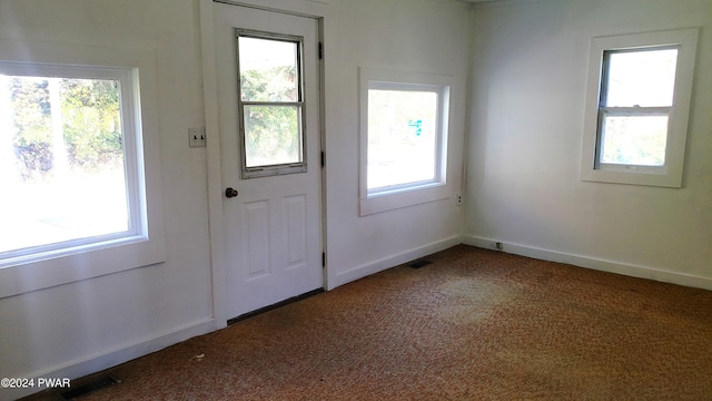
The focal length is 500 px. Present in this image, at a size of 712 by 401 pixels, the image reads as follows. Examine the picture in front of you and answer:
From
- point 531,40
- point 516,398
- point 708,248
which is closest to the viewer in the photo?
point 516,398

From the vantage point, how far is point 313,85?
371 cm

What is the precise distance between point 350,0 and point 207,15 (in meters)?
1.33

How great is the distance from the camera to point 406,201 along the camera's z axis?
466cm

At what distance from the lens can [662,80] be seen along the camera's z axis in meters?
4.06

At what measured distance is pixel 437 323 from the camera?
134 inches

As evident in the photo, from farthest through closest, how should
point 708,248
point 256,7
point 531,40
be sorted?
point 531,40 > point 708,248 > point 256,7

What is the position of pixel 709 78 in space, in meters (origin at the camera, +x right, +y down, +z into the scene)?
(2.72, -0.94, 3.83)

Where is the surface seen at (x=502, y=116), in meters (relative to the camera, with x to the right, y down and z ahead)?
(1.46, -0.84, 4.98)

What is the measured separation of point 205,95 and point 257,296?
144cm

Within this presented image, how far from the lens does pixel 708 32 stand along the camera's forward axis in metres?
3.80

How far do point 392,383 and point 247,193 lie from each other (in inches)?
62.1

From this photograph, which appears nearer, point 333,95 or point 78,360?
point 78,360

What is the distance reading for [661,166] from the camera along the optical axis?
414cm

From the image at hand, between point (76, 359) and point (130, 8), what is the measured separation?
192 cm

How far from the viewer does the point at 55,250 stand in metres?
2.61

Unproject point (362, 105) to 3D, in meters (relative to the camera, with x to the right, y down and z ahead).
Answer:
(0.05, -0.78, 4.11)

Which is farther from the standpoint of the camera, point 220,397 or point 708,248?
point 708,248

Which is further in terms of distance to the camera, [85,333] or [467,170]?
[467,170]

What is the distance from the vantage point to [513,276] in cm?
436

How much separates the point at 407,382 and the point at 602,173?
9.33 ft

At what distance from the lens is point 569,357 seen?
2.93m

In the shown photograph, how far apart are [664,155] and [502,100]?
4.98 ft
